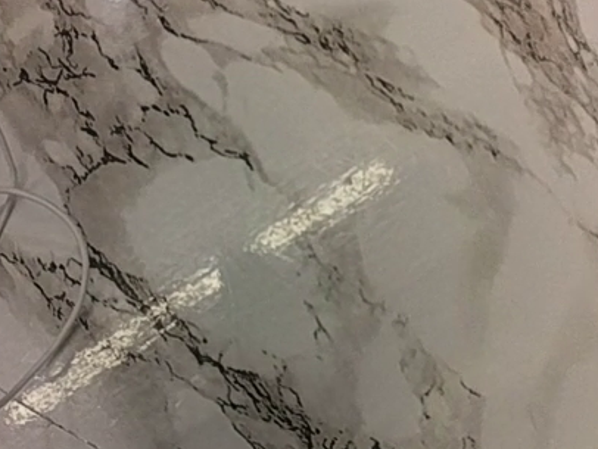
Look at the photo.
(1) What's the depth of the point at x=395, y=315 in this frame (inches)? Tell me briefly.
Solution: Approximately 5.6 inches.
(2) What's the depth of the point at x=304, y=2 in this frame (inches)? Tell me briefly.
Solution: Approximately 5.9 inches.
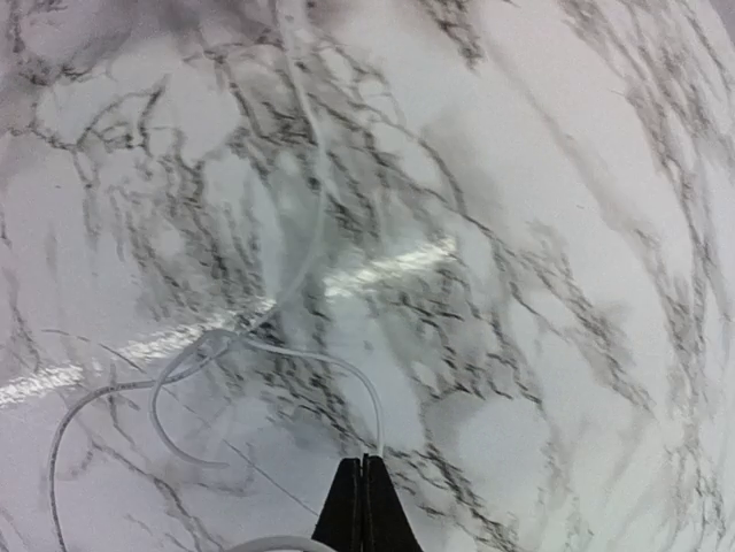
(3) What's the depth of the point at x=257, y=346 in this frame (inches)? Tell me briefly.
Solution: Approximately 5.4 inches.
(4) What's the depth of the point at x=688, y=281 in this frame (inches)? Tell me briefly.
Solution: Approximately 6.7 inches.
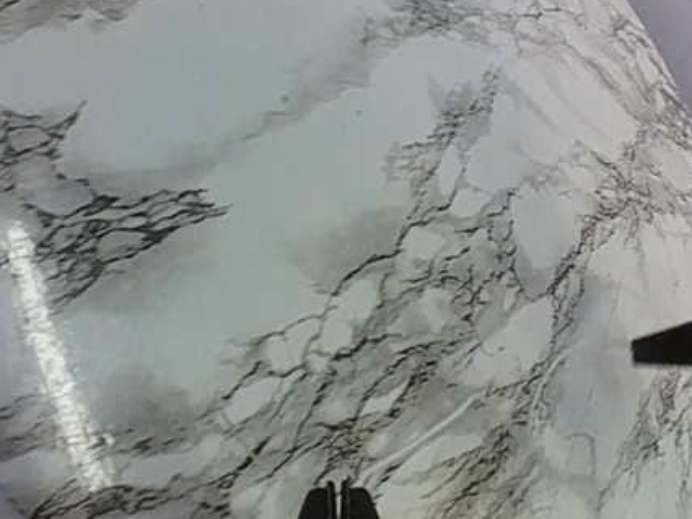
(5) What's the depth of the point at x=577, y=202 in this frame (inches)? Tell me briefly.
Solution: Approximately 11.6 inches.
(6) What's the depth of the point at x=202, y=83 in this frame (inches)? Tell me briefly.
Solution: Approximately 7.2 inches.
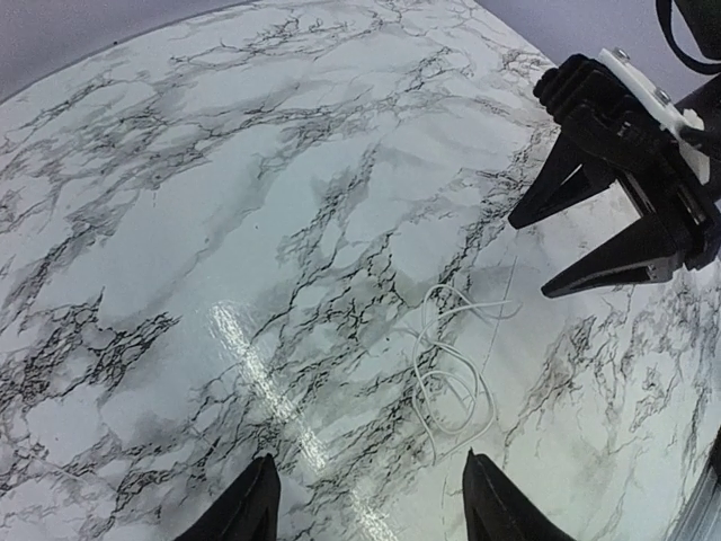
(7) What's the depth of the point at x=225, y=142 in this frame (inches)? Tell me briefly.
Solution: Approximately 10.4 inches.
(8) What's the depth of the point at x=112, y=214 in this frame (inches)? Tell me briefly.
Solution: Approximately 8.7 inches.
